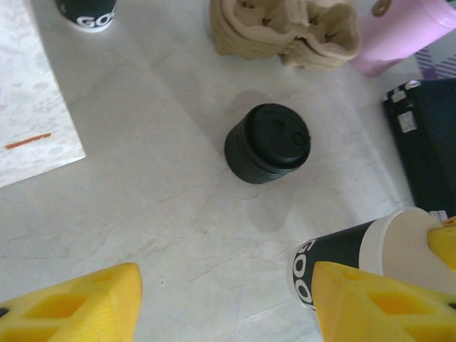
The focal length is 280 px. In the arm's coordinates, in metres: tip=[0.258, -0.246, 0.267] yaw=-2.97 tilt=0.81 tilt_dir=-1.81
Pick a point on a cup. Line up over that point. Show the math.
Cup: at (89, 16)
Going straight down, the gripper lands at: (140, 257)
Gap right in the picture ≈ -0.080 m
Gap up in the picture ≈ 0.265 m
Picture right, in the arm's axes = (cos(yaw), sin(yaw)) = (cos(-2.97), sin(-2.97)) = (-0.985, -0.171)
Picture up, in the arm's axes = (-sin(yaw), cos(yaw)) = (0.171, -0.985)
Move = gap right * picture right + gap up * picture up = -0.080 * (-0.985, -0.171) + 0.265 * (0.171, -0.985) = (0.124, -0.247) m
New position = tip + move = (0.258, -0.246) + (0.124, -0.247) = (0.382, -0.493) m
Length of the move = sqrt(0.124^2 + (-0.247)^2) = 0.276 m
Lined up to begin with (within 0.02 m)? 0.276 >= 0.02, so no
